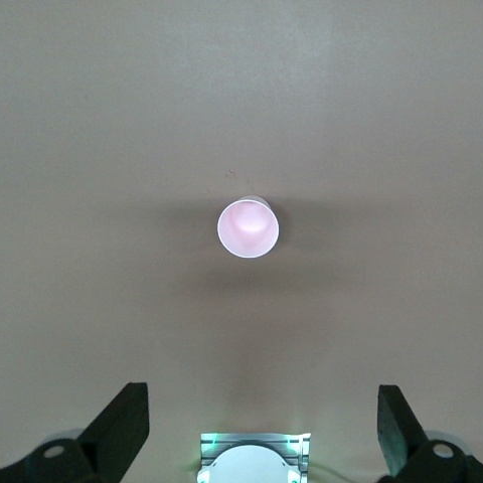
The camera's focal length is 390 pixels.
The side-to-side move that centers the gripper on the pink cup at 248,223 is 5.0 cm left.
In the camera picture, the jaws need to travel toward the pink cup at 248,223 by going up.
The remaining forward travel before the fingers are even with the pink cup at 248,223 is 40.0 cm.
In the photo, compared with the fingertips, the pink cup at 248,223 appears higher.
